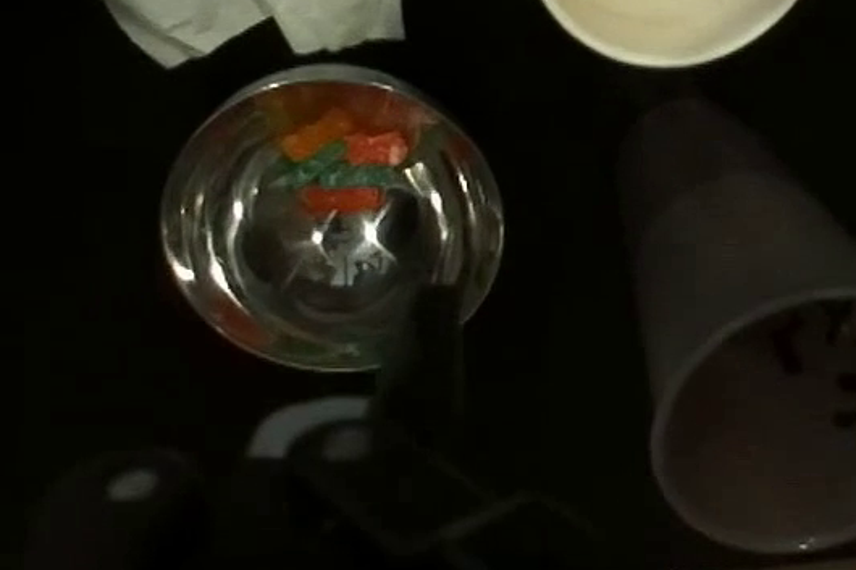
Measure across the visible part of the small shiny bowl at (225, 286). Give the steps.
Real size ≈ 11.8 cm
Edges: (184, 297), (470, 140)
Size in the image = √((470 - 184)² + (297 - 140)²) = 326 px
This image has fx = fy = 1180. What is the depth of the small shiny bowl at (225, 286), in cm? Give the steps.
Distance from the camera = focal length · real size / size in the image = 1180 · 11.8 / 326 = 42.7 cm
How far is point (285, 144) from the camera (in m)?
0.462
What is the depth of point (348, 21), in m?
0.443
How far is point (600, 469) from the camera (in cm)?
57.7
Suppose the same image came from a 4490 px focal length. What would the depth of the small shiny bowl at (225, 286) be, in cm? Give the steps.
Distance from the camera = focal length · real size / size in the image = 4490 · 11.8 / 326 = 162.5 cm
